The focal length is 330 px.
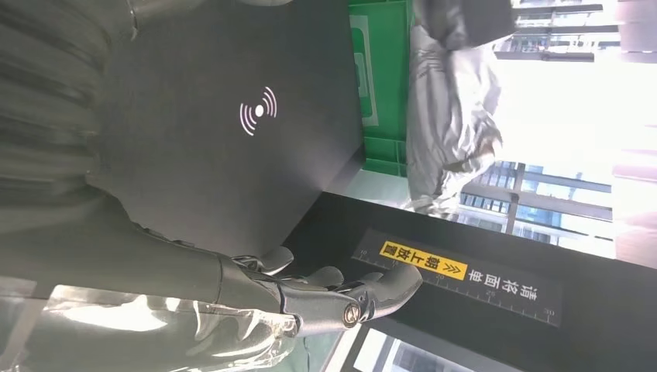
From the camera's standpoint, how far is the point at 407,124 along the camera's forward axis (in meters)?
0.494

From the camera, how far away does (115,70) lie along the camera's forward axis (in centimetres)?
20.5

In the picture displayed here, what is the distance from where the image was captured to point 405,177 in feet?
1.910

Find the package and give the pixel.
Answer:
[449,116]
